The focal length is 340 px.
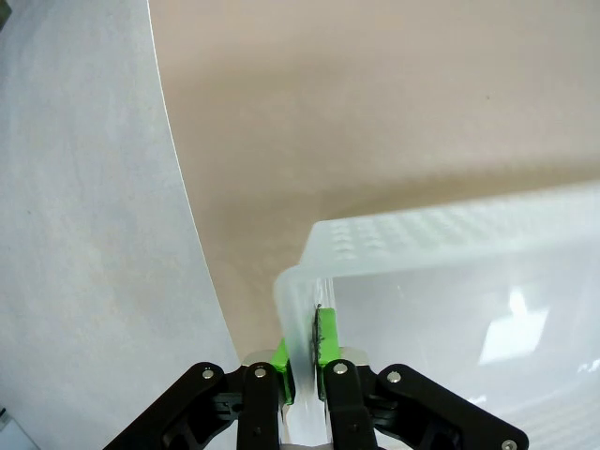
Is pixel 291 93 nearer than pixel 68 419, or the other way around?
pixel 291 93

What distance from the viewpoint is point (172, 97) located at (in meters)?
0.164

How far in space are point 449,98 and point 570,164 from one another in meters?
0.090

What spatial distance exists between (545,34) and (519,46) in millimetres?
22

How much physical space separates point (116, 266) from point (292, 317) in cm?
134.8

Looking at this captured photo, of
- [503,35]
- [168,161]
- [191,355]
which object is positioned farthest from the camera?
[191,355]

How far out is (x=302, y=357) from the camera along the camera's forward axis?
0.117 meters

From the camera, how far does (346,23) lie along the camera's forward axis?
144 mm

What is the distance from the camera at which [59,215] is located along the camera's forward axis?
3.894 ft

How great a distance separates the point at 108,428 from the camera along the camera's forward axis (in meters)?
1.637

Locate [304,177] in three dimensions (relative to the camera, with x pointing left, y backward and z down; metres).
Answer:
(-0.002, -0.173, -0.027)

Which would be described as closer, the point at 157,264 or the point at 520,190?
the point at 520,190

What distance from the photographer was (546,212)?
6.41 inches

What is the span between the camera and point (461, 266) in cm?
18.0

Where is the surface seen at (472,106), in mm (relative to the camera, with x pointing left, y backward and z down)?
(-89, -152, -64)

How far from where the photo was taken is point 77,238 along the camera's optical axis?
1.215 metres

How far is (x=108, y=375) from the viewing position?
145.4cm

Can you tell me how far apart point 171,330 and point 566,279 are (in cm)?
139.6

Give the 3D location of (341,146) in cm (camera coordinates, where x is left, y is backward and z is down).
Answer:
(-2.1, -16.6, -4.2)

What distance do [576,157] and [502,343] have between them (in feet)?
0.427

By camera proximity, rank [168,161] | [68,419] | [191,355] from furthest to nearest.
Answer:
[68,419] → [191,355] → [168,161]

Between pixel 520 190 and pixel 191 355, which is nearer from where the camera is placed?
pixel 520 190

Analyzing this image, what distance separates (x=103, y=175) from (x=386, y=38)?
1.251 metres
